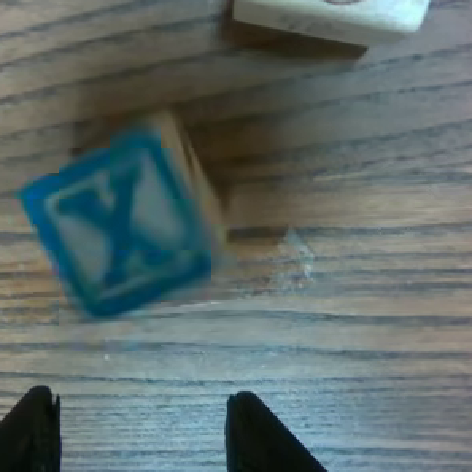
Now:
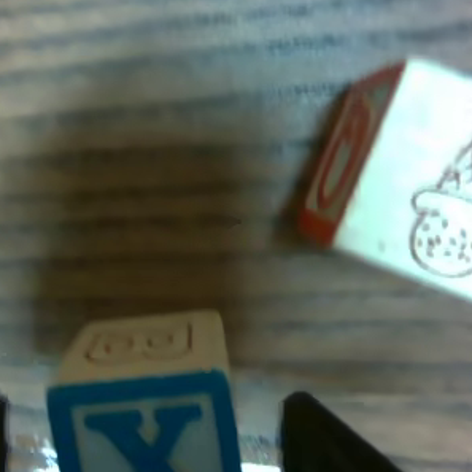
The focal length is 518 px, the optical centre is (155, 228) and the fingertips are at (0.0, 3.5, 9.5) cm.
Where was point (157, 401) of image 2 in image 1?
[108, 170]
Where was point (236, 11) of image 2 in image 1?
out of view
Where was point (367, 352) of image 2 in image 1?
[321, 134]
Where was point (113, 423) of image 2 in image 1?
[82, 199]
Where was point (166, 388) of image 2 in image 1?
[111, 157]
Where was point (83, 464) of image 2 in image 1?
[69, 248]
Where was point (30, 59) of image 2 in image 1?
out of view
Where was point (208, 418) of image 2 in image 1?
[158, 174]
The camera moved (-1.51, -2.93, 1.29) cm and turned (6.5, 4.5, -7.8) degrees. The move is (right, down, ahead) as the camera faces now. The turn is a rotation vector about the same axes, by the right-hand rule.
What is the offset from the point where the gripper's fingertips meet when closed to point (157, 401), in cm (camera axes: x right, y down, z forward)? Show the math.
Match in image 1: (108, 170)
Lens distortion: small
With the camera's turn undone = (108, 170) rotated by (-6.5, -4.5, 7.8) degrees = (72, 220)
Shift in y = 220 - 401 = -181 px
Pixels from centre = 220 - 228 = -8 px
Depth = (focal length * move down - pixels from centre * move ahead) / shift = (518 * (-2.93) - (-8) * 1.29) / (-181) = (-1517.74 - (-10.32)) / (-181) = -1507.42 / (-181) = 8.3 cm
Right of the camera = (x - centre x) * depth / focal length = (157 - 155) * 8.3 / 518 = 0.0 cm
Down from the camera = (y - centre y) * depth / focal length = (401 - 228) * 8.3 / 518 = 2.8 cm
From the fingertips = (right, down, depth) - fingertips = (0.0, 2.8, 8.3) - (0.0, 3.5, 9.5) = (0.0, -0.7, -1.2) cm
Would the fingertips close on that exact spot? maybe
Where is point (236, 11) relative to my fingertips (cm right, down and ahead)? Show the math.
Match in image 1: out of view, so can't triangulate
Depth ≈ 10.0 cm
Right of the camera = (x - centre x) * depth / focal length = (236 - 155) * 10.0 / 518 = 1.6 cm
Down from the camera = (y - centre y) * depth / focal length = (11 - 228) * 10.0 / 518 = -4.2 cm
From the fingertips = (right, down, depth) - fingertips = (1.6, -4.2, 10.0) - (0.0, 3.5, 9.5) = (1.6, -7.7, 0.5) cm
Would the fingertips close on that exact spot? no
